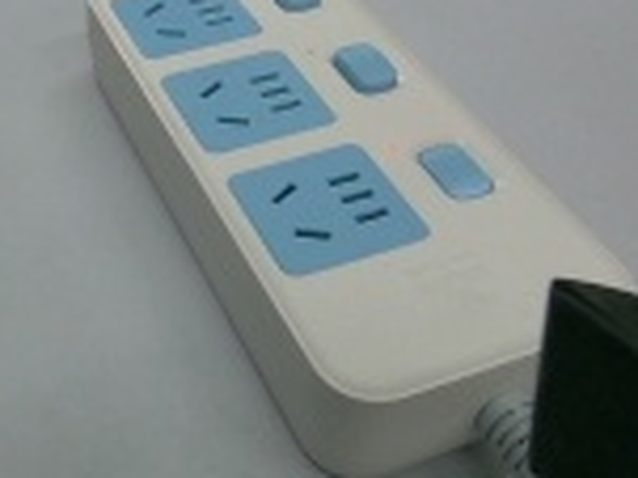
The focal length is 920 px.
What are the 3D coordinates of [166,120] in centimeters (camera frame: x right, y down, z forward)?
(-3.7, -2.8, 22.0)

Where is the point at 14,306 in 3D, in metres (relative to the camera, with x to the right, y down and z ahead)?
(-0.073, 0.016, 0.210)

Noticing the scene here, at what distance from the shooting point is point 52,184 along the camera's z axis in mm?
242

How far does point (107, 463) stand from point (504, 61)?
0.603 feet

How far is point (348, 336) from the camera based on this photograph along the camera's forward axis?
0.579ft

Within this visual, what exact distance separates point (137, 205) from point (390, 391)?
9.9 cm

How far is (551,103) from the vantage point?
0.286 m

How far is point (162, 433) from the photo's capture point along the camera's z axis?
0.190 meters

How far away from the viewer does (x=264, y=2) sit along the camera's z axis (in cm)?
26.2

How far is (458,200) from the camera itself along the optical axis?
0.678 ft

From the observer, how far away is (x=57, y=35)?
294 millimetres

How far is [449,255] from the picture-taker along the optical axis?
194 mm

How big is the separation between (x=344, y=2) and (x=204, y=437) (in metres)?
0.135

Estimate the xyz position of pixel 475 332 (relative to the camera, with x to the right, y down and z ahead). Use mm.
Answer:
(29, 18, 180)

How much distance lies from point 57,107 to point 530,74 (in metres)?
0.144

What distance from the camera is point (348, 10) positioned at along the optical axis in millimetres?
261

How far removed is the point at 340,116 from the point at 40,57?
11.5 centimetres
